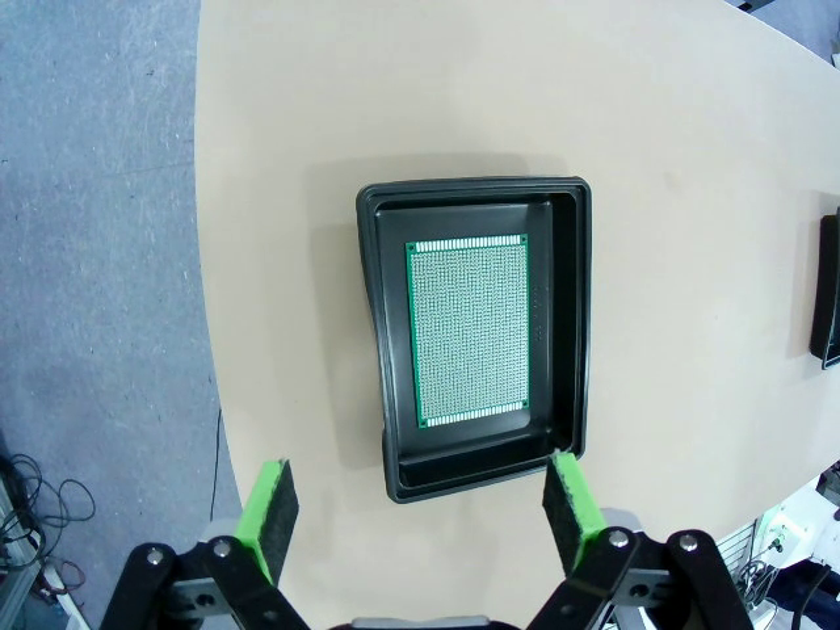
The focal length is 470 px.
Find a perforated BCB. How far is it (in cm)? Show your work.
Position in the image: (471, 331)
Opposite edges: (466, 238), (476, 418)
Size in pixels = sqrt((476 - 466)^2 + (418 - 238)^2) = 180 px
Physical size ≈ 11.9 cm
Depth = focal length * physical size / size in pixels = 470 * 11.9 / 180 = 31.1 cm
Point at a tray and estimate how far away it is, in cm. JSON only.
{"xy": [568, 315], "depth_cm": 29.0}
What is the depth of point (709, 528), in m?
0.440
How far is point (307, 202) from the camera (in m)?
0.256
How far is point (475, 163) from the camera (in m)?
0.277
